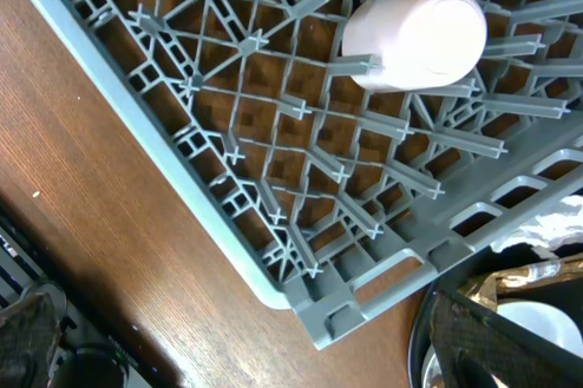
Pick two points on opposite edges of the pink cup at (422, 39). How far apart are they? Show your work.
True span ≈ 10.0 cm
Opposite edges: (341, 48), (486, 32)
Apparent span = √((486 − 341)² + (48 − 32)²) = 146 px
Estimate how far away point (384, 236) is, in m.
0.35
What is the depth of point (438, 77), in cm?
23.7
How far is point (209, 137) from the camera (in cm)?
32.6
